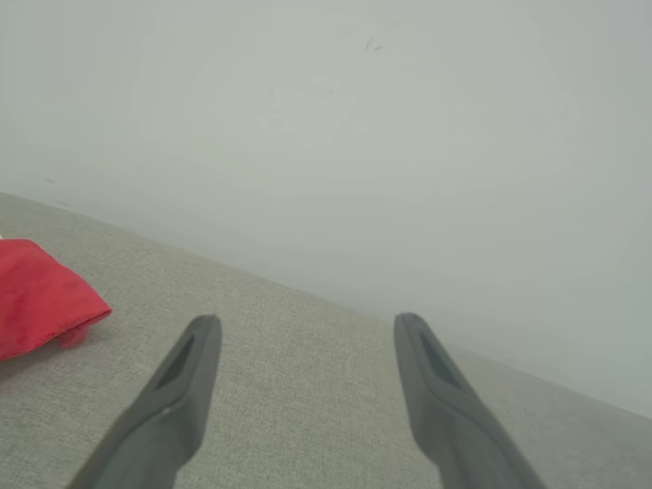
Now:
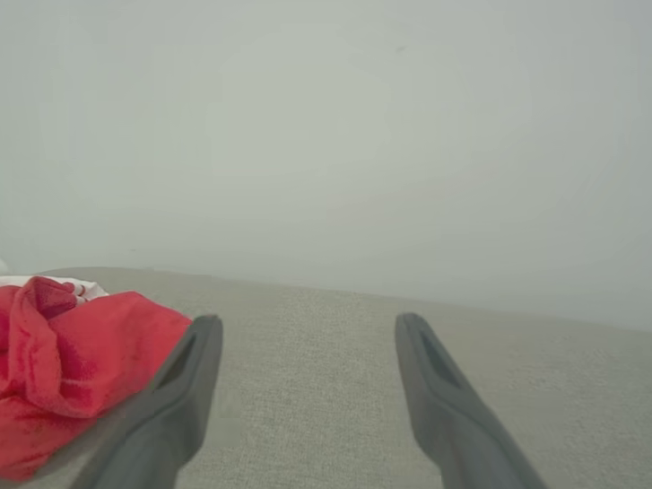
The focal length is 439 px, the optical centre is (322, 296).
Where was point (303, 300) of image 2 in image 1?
[224, 284]
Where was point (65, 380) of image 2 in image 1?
out of view
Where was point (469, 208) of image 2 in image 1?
[411, 226]
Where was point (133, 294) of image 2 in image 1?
[26, 243]
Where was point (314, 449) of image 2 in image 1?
[196, 456]
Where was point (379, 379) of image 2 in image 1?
[283, 387]
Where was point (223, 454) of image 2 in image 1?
[93, 446]
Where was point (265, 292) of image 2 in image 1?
[184, 267]
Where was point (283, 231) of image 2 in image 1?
[222, 202]
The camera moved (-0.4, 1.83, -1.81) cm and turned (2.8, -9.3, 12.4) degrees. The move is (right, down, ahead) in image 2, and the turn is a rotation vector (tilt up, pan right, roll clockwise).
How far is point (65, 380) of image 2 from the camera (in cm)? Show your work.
Same point in image 1: out of view, so can't triangulate
Depth ≈ 24.9 cm
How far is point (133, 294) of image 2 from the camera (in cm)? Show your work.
Same point in image 1: (26, 243)
Lens distortion: small
Corrected for the turn = (26, 243) rotated by (-2.8, 9.3, -12.4) degrees = (118, 320)
Parallax in y = 320 - 294 = 26 px
Pixels from centre = 320 - 296 = 24 px
Depth = (focal length · move down - pixels from centre · move ahead) / parallax = (439 · 1.83 - 24 · (-1.81)) / 26 = (803.37 - (-43.44)) / 26 = 846.81 / 26 = 32.6 cm
